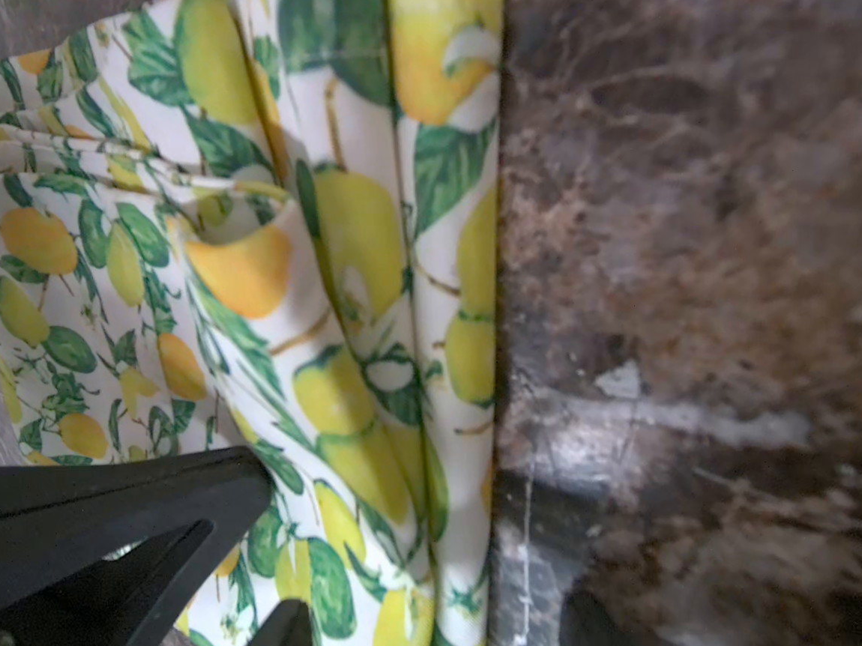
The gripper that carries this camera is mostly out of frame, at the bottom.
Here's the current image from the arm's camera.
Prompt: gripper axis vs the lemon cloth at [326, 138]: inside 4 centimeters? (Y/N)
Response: N

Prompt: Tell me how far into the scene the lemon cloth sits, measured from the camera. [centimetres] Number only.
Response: 7.8

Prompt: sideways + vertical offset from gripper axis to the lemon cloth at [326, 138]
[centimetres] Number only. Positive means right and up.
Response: -1.8, 7.9

